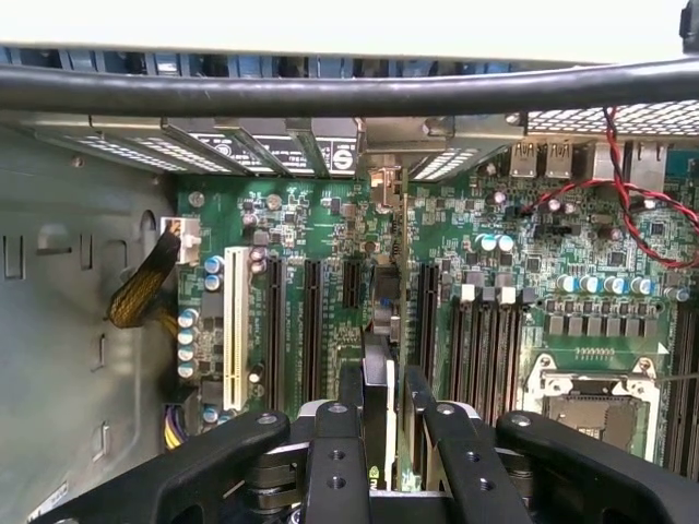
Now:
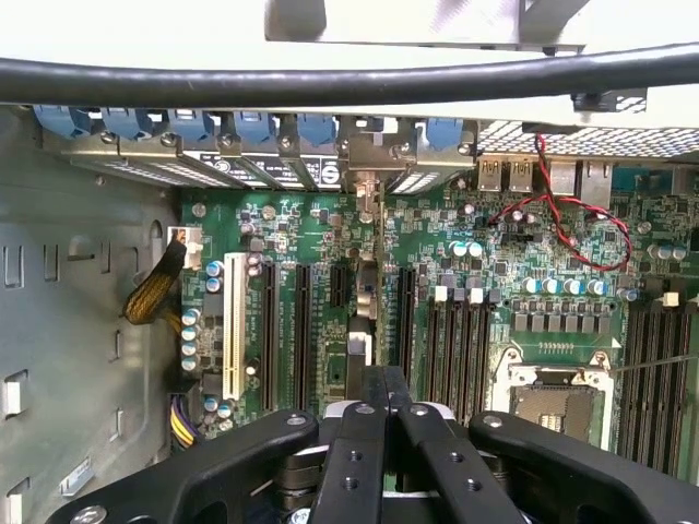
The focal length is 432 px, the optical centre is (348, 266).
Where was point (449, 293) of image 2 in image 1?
[477, 292]
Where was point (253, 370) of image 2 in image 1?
[257, 377]
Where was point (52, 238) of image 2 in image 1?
[18, 228]
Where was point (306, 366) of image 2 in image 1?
[315, 372]
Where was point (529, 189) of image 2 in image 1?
[568, 175]
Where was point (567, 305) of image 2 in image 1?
[608, 305]
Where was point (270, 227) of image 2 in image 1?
[275, 218]
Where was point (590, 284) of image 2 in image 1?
[634, 282]
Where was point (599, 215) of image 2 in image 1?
[648, 204]
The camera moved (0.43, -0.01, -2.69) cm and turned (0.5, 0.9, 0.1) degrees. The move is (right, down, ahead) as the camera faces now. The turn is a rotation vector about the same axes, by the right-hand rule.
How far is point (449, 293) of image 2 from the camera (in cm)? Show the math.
Same point in image 1: (477, 292)
Lens distortion: small
Without the rotation = (477, 292) rotated by (-0.5, -0.9, -0.1) degrees = (470, 295)
Parallax in x = 470 - 449 = 21 px
Pixels from centre = 470 - 348 = 122 px
Depth = (focal length · move right - pixels from centre · move ahead) / parallax = (432 · 0.43 - 122 · (-2.69)) / 21 = (185.76 - (-328.18)) / 21 = 513.94 / 21 = 24.5 cm
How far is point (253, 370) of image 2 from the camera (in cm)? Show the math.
Same point in image 1: (257, 377)
Lens distortion: small
Without the rotation = (257, 377) rotated by (-0.5, -0.9, -0.1) degrees = (250, 382)
Parallax in y = 382 - 370 = 12 px
Pixels from centre = 382 - 266 = 116 px
Depth = (focal length · move down - pixels from centre · move ahead) / parallax = (432 · (-0.01) - 116 · (-2.69)) / 12 = (-4.32 - (-312.04)) / 12 = 307.72 / 12 = 25.6 cm
